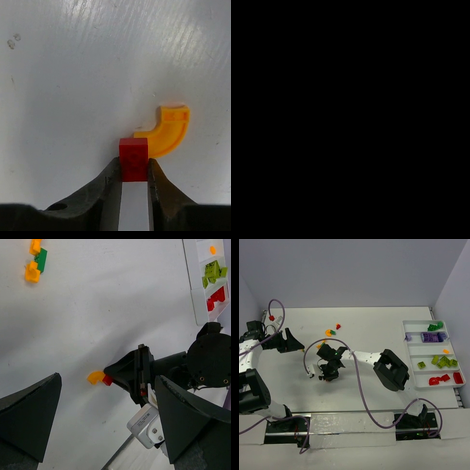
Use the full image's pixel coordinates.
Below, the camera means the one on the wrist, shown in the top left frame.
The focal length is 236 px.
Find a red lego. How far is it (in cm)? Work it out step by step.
Position in the image: (133, 159)
Edge pixels: (133, 138), (133, 181)
Apparent span = 181 - 138 = 43 px
Physical span ~ 2.5 cm
Depth = focal length * physical span / apparent span = 236 * 2.5 / 43 = 13.7 cm
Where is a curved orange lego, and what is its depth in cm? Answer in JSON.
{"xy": [168, 131], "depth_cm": 14.2}
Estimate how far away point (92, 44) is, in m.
0.126
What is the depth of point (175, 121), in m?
0.138
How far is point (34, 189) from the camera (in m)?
0.156
